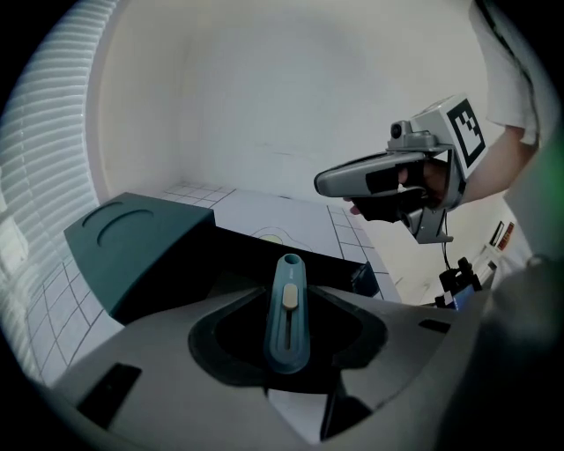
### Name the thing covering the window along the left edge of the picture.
It is a set of white horizontal blinds.

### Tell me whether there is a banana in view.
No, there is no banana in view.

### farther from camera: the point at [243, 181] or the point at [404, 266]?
point at [404, 266]

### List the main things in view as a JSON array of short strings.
["utility knife", "gripper jaws", "dark green box", "handheld gripper with a black-and-white marker", "person's arm", "window blinds", "white tabletop with grid lines", "wall"]

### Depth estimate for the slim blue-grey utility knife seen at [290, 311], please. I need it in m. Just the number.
0.086

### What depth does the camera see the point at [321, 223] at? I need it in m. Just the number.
0.297

